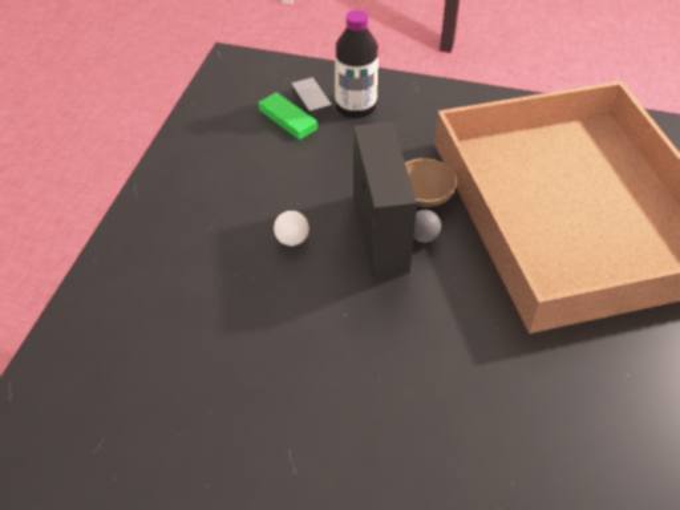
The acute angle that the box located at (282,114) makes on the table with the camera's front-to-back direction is 42 degrees.
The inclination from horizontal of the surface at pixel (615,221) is 0 degrees.
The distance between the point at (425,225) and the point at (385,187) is 102mm.
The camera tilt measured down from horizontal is 49 degrees.
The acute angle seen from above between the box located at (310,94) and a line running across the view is 66 degrees.
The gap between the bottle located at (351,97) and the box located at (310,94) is 10mm.
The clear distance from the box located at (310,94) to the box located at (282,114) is 7mm.
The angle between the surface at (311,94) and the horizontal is 0 degrees.
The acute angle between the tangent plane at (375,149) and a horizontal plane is 0 degrees.
